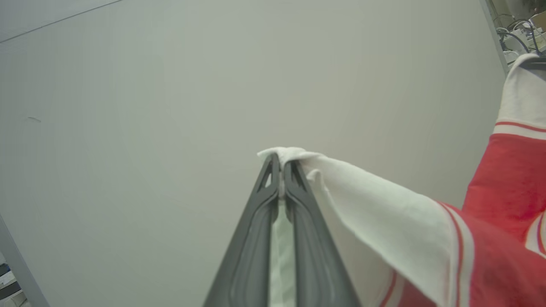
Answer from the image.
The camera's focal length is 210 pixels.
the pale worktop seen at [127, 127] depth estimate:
400 mm
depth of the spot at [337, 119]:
424 mm
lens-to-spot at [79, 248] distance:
361 mm
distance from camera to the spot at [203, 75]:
419 mm
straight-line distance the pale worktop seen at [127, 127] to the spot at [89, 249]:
234 mm
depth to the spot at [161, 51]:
422 mm
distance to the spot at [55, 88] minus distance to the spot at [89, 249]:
80 mm
